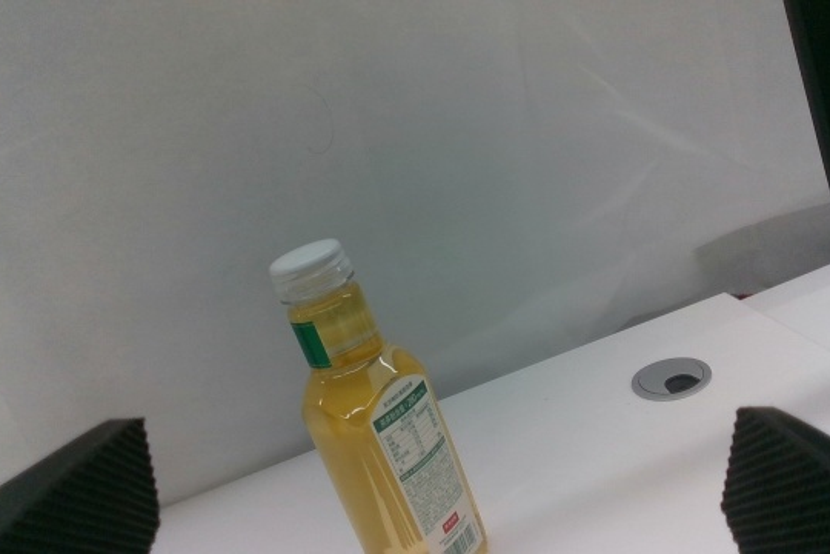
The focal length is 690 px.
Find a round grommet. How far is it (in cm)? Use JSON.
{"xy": [678, 379], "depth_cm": 50.3}
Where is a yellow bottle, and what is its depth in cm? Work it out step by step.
Position in the image: (381, 439)
Opposite edges: (311, 434), (430, 384)
Size in the image = sqrt((430 - 311)^2 + (434 - 384)^2) = 129 px
True size: about 6.7 cm
Distance from the camera = focal length * true size / size in the image = 690 * 6.7 / 129 = 35.8 cm
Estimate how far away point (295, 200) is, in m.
0.56
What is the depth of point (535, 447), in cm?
48.8
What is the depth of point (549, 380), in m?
0.57
